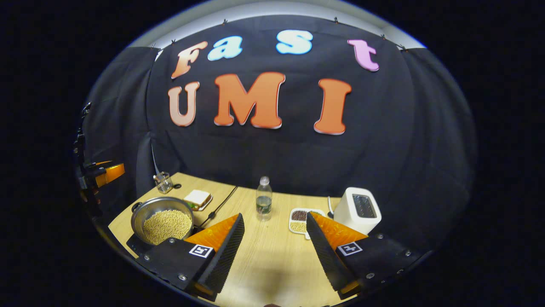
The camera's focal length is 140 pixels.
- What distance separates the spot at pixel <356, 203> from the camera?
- about 39.0 centimeters
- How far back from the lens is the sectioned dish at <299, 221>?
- about 49.7 centimeters
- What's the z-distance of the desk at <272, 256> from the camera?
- about 35.6 centimeters
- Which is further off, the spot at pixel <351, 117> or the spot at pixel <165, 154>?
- the spot at pixel <165, 154>
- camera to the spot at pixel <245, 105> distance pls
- about 58.3 centimeters
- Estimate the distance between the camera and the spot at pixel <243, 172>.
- about 76.3 centimeters
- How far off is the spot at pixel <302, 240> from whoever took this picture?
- about 41.6 centimeters
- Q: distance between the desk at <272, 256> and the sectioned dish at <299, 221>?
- about 19.5 centimeters
